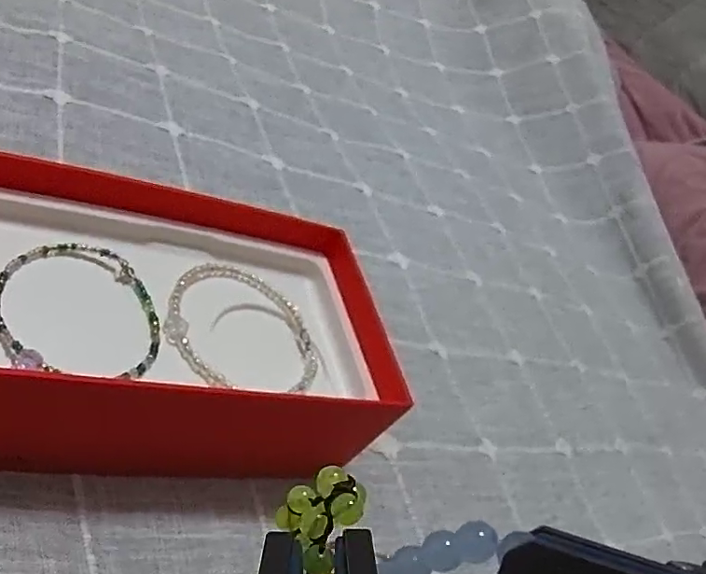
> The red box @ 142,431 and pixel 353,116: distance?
approx. 419 mm
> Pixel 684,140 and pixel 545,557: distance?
approx. 1081 mm
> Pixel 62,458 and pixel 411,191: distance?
approx. 371 mm
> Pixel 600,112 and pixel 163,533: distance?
approx. 689 mm
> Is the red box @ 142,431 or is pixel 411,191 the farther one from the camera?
pixel 411,191
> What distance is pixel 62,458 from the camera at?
approx. 205 mm
